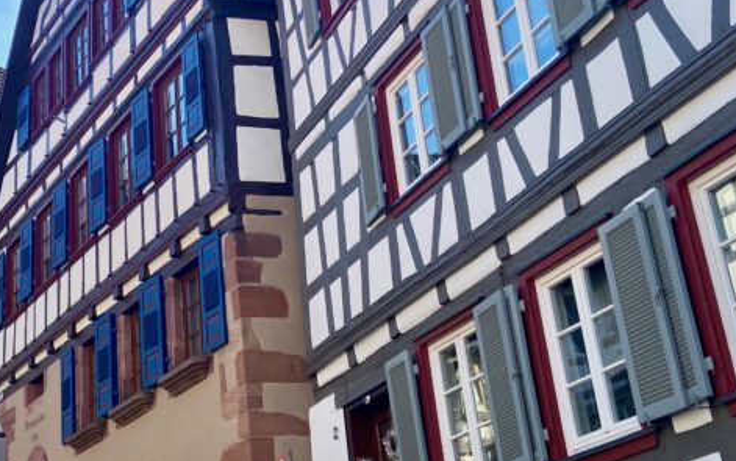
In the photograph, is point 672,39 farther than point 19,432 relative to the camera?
No

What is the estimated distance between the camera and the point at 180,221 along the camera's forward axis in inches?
619

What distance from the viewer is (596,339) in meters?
9.40

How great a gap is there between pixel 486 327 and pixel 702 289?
236 cm

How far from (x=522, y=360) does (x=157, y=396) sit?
691 centimetres

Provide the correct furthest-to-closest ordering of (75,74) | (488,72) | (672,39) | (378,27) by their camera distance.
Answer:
(75,74) > (378,27) > (488,72) > (672,39)

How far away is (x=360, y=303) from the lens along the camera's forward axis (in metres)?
12.9

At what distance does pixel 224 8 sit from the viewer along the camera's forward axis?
1581cm

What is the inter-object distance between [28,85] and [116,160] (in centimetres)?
451

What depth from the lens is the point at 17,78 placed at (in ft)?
71.4

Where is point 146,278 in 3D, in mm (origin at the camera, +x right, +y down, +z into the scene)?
(-2634, 583, 16444)

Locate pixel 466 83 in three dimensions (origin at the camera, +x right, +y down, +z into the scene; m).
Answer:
(0.76, -1.15, 11.01)

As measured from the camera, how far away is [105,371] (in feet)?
56.4

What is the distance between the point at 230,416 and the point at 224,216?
2157 mm

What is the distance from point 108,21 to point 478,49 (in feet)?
29.5

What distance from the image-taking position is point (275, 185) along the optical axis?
15.0 metres

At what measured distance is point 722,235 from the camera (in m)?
8.35

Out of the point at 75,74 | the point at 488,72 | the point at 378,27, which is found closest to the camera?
the point at 488,72

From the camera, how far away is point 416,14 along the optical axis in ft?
39.6

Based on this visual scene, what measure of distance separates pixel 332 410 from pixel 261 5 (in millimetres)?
5167

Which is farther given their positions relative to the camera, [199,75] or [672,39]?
[199,75]

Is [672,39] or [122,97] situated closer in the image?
[672,39]

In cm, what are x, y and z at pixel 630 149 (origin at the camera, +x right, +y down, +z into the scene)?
(164, -52, 907)
